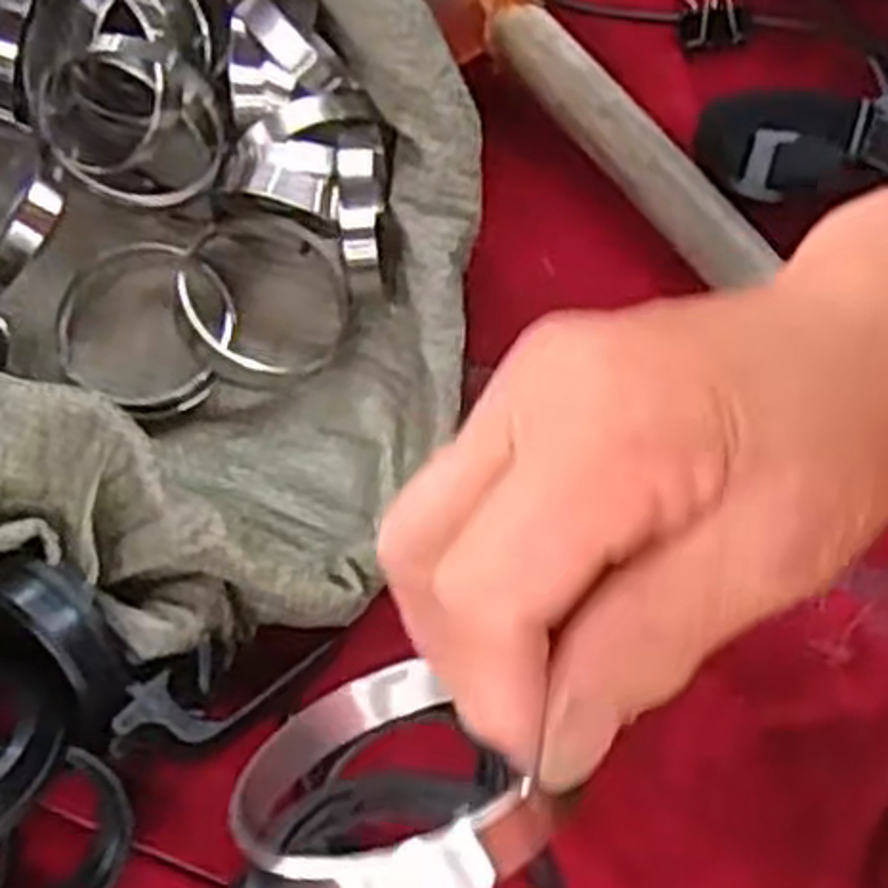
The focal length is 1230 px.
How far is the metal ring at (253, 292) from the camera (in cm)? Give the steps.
Endpoints: (176, 300), (354, 300)
Actual size ≈ 7.4 cm
Apparent size = 354 - 176 = 178 px
Depth = focal length * actual size / apparent size = 1230 * 7.4 / 178 = 51.1 cm
